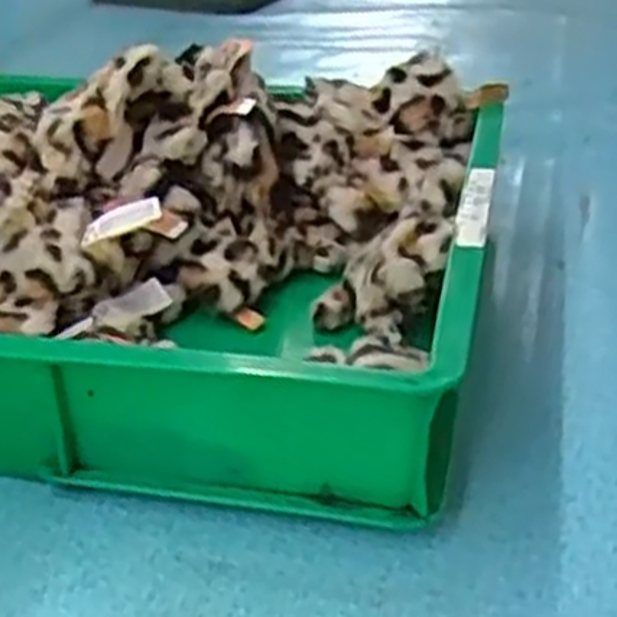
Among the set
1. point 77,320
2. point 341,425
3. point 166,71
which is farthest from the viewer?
point 166,71

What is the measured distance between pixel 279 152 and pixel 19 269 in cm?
18.7

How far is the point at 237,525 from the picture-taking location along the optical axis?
0.482 metres

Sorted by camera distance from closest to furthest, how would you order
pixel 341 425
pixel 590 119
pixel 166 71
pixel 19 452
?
pixel 341 425 < pixel 19 452 < pixel 166 71 < pixel 590 119

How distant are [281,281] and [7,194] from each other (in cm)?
16.5

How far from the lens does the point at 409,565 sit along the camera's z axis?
1.520ft

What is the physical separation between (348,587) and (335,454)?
5.3cm

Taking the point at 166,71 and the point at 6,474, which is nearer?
the point at 6,474

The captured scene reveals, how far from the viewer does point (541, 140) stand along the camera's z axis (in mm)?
853

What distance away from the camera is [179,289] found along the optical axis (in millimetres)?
619

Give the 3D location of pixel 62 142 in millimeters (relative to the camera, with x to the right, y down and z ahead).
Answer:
(-137, -93, 613)

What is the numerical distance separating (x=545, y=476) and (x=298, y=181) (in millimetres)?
249

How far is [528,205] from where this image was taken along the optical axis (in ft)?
2.486

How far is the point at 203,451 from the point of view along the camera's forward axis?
18.88 inches

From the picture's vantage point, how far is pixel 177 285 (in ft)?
2.047

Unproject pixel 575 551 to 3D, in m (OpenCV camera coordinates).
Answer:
(0.111, 0.101, 0.473)

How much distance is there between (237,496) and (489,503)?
10.9 cm

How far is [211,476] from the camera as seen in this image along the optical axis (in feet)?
1.599

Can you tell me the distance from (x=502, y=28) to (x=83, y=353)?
0.832 meters

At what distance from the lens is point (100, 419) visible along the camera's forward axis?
0.483m

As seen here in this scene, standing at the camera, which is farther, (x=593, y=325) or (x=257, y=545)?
(x=593, y=325)

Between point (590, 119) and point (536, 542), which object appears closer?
point (536, 542)

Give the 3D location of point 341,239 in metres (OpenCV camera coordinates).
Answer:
(0.020, -0.041, 0.666)
